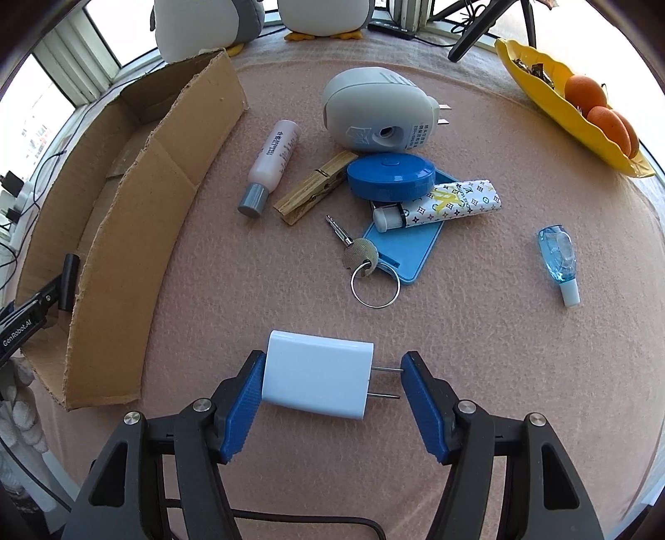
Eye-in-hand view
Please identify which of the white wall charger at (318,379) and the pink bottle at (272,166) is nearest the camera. The white wall charger.
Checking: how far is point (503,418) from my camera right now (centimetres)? About 6.8 centimetres from the camera.
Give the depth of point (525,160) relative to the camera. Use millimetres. Roughly 152 millimetres.
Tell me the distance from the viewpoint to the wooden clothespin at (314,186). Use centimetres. Roughly 13.8 centimetres.
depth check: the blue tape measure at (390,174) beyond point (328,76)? No.
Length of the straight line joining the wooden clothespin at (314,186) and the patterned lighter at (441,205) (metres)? It comes to 0.072 metres.
